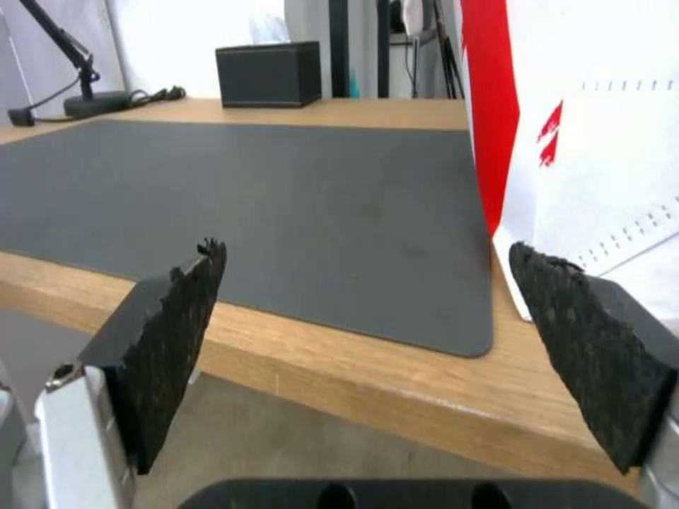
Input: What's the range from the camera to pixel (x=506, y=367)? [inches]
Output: 6.7 inches.
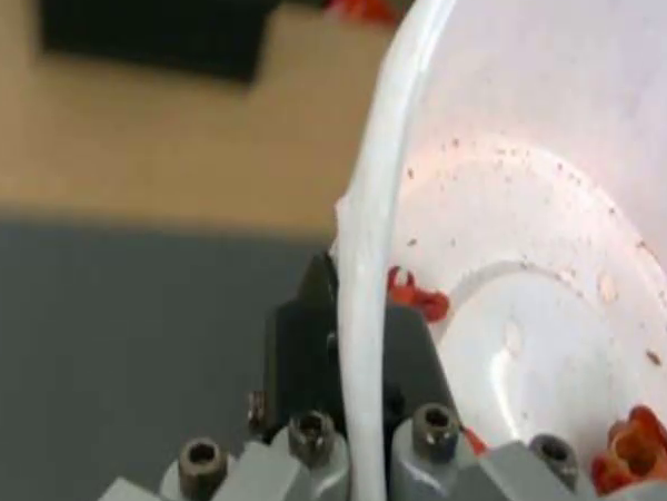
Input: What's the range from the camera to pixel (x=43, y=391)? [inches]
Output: 13.3 inches.
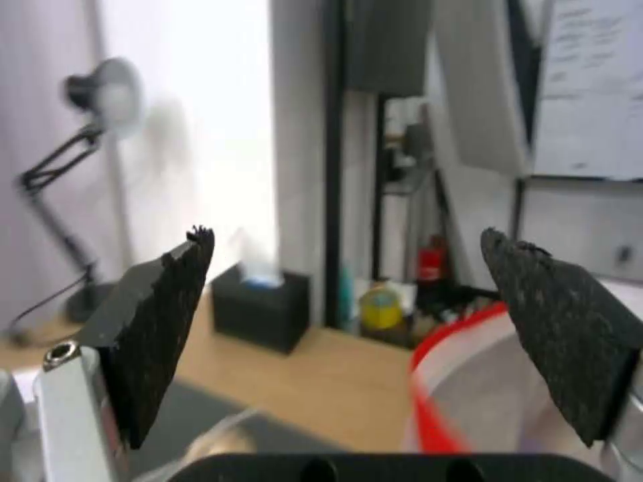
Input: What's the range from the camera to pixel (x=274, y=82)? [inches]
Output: 28.2 inches.
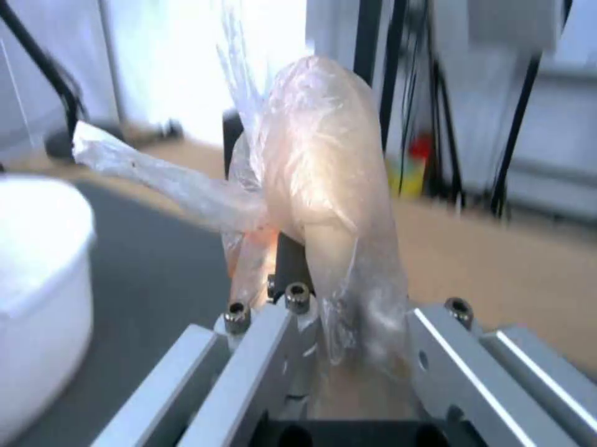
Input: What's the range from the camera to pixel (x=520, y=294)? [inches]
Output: 16.4 inches.
